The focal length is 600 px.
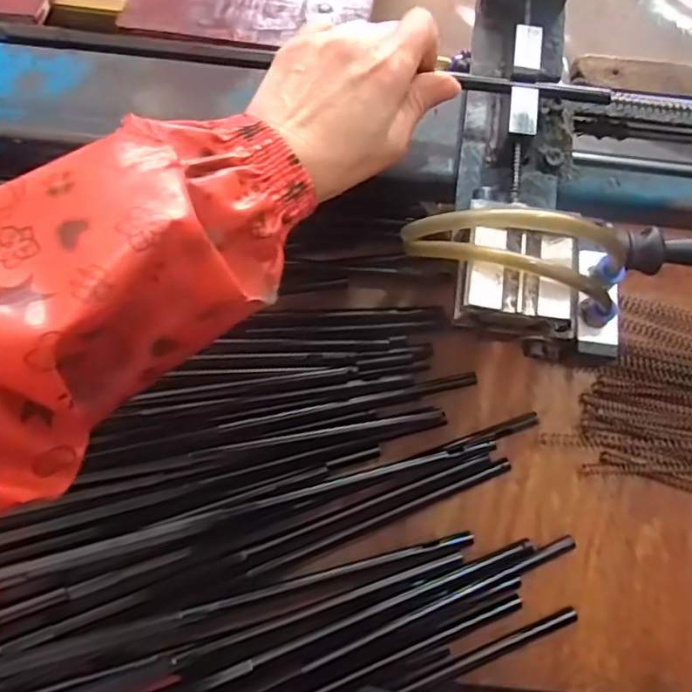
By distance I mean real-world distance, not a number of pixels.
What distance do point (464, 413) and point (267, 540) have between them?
0.148 m

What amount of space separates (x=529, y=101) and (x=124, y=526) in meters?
0.345

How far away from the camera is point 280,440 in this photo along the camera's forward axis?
412 millimetres

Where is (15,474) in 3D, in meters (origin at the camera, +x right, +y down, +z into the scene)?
(-0.115, 0.042, 0.240)

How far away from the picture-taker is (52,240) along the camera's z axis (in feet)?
0.717

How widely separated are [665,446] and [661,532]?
5.6cm

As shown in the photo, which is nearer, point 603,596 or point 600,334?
point 600,334

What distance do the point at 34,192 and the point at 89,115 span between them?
183 mm

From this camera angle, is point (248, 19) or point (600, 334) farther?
point (248, 19)

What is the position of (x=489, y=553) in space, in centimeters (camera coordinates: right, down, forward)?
(9.3, 12.7, 40.0)

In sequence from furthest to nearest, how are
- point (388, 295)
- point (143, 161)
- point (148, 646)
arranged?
point (388, 295), point (148, 646), point (143, 161)

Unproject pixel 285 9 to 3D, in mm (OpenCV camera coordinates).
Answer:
(-44, -239, 395)

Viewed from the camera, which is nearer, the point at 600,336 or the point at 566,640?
the point at 600,336

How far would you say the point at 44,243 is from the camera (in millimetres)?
220

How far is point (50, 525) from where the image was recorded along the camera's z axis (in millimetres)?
390

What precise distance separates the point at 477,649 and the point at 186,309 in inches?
11.31

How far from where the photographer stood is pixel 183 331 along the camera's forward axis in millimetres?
263

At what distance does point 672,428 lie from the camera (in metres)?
0.408

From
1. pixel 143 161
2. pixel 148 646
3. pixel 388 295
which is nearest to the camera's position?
pixel 143 161

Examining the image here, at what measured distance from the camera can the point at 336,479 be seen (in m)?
0.413

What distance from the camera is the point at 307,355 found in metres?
0.412

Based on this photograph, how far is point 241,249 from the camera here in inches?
10.75

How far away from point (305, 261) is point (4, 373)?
25.7cm
